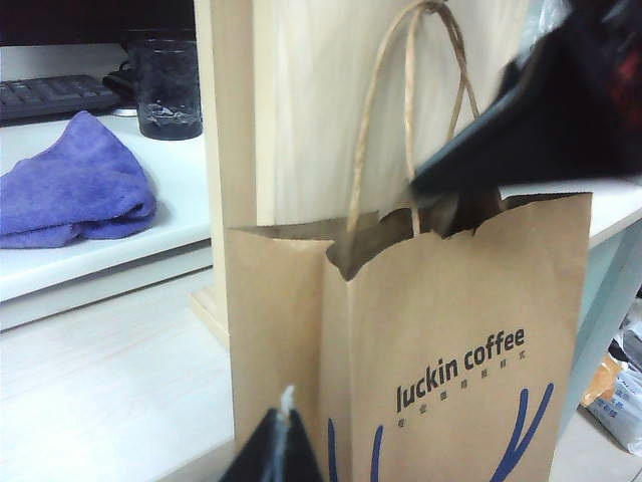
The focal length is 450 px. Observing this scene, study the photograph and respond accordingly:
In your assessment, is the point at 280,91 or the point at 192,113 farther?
the point at 192,113

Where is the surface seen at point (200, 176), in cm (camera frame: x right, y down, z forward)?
(-12.8, -6.6, 45.3)

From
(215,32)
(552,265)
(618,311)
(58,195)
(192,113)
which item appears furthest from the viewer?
(618,311)

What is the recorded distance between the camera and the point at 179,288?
15.25 inches

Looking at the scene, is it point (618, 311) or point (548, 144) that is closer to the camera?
point (548, 144)

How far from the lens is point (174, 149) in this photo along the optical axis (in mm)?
507

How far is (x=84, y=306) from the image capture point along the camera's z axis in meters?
0.358

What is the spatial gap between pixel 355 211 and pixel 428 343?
83 millimetres

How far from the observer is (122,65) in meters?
0.642

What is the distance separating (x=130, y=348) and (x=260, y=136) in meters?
0.198

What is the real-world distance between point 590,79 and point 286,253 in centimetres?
13.1

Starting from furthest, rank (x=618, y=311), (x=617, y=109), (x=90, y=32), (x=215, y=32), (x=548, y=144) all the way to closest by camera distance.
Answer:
(x=618, y=311) → (x=90, y=32) → (x=215, y=32) → (x=548, y=144) → (x=617, y=109)

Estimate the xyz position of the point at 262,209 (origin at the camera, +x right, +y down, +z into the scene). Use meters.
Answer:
(-0.035, -0.017, 0.237)

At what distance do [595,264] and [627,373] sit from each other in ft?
2.030

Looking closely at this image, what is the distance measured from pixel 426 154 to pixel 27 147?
42.2cm

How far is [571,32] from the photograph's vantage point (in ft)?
0.482

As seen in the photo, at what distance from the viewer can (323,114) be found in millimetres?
222

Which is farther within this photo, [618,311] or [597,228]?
[618,311]

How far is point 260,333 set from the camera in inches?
8.71

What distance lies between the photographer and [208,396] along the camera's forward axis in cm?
29.8

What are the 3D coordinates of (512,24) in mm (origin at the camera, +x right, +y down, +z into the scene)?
(114, -136, 287)

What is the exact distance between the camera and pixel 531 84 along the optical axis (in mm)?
162

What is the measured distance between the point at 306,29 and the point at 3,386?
28.5 cm
